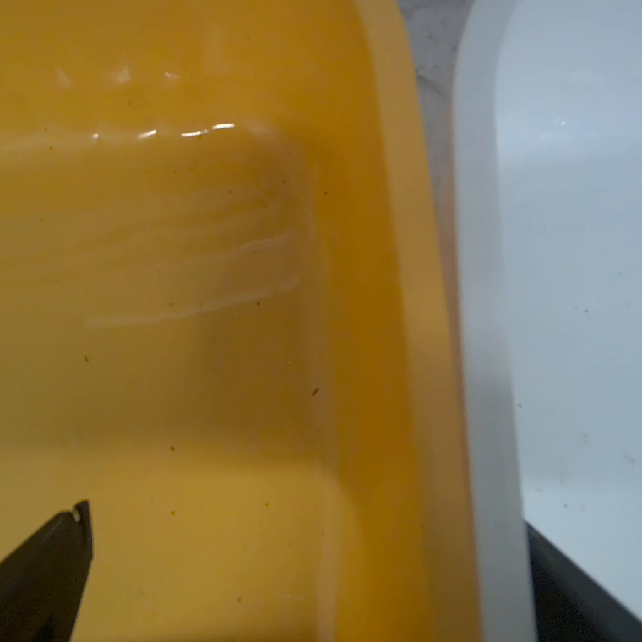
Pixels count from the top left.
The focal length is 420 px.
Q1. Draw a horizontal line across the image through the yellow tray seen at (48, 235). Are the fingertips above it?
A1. no

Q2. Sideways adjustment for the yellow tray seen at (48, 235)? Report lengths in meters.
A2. left: 0.080 m

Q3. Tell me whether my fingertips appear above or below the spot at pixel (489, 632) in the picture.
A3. above

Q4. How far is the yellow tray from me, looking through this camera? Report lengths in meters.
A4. 0.147 m

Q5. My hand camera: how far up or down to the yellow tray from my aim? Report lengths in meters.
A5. up: 0.039 m

